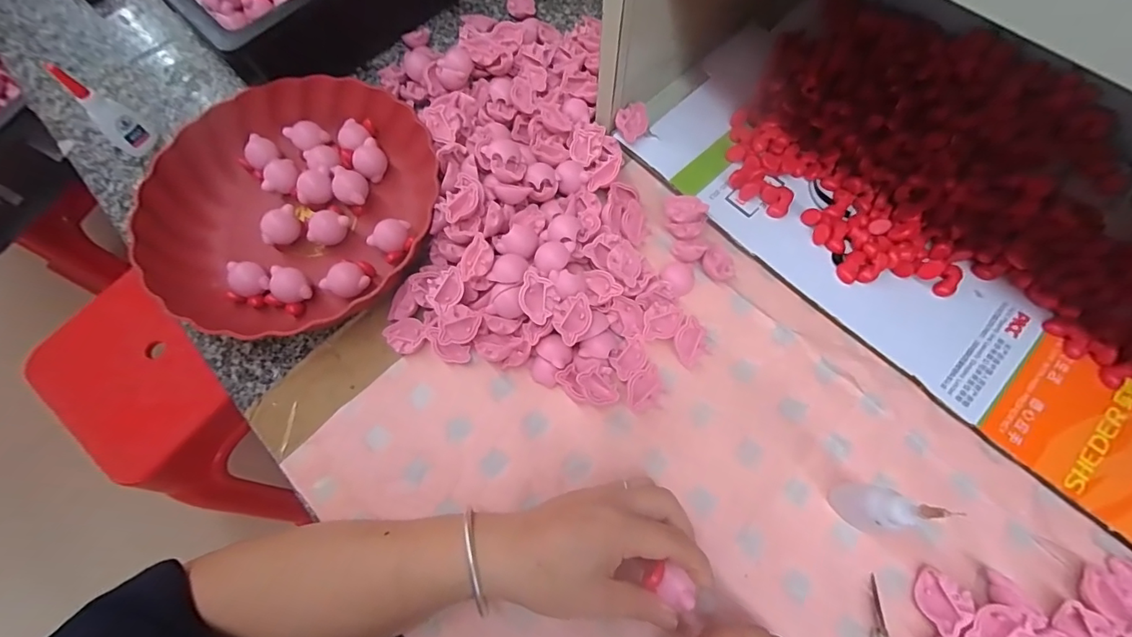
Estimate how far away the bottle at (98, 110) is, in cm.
42.4
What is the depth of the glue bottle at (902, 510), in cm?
29.0
